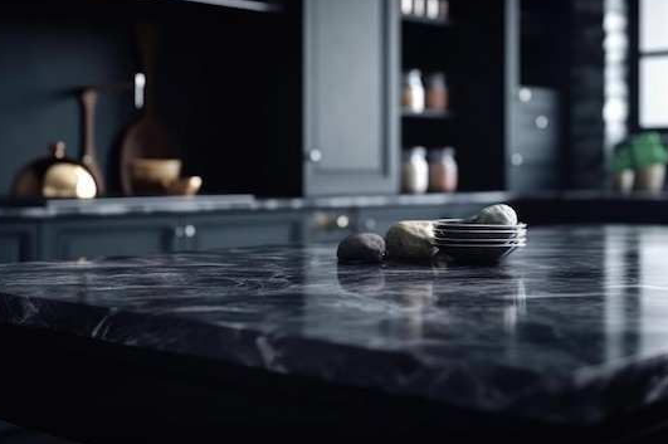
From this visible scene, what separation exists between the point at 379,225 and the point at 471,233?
327cm

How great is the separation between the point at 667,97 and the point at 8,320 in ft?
18.2

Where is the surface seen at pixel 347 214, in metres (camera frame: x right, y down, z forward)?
(0.06, -0.03, 4.94)

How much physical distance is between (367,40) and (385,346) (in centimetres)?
438

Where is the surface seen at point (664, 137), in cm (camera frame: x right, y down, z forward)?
(187, -48, 634)

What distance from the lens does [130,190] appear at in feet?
15.6

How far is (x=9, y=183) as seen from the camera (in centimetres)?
451

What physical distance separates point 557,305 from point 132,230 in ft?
9.65

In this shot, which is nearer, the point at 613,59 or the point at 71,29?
the point at 71,29

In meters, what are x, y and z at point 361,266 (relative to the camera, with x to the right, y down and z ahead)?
(0.04, 0.07, 1.81)

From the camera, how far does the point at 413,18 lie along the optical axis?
564cm

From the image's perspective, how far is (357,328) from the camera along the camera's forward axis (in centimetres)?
111

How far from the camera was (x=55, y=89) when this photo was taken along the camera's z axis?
15.2ft

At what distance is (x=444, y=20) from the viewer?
19.4 feet

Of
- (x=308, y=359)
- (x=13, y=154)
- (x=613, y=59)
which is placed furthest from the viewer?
(x=613, y=59)

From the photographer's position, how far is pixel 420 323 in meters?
1.14

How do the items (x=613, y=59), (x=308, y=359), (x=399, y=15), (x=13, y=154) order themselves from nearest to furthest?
(x=308, y=359) < (x=13, y=154) < (x=399, y=15) < (x=613, y=59)

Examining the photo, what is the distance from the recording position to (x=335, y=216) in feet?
16.1

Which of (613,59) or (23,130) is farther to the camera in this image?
(613,59)

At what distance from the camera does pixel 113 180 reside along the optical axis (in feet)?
15.8

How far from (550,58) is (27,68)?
3.28 meters

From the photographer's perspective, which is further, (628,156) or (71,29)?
(628,156)

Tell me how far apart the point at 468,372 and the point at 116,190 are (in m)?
4.07
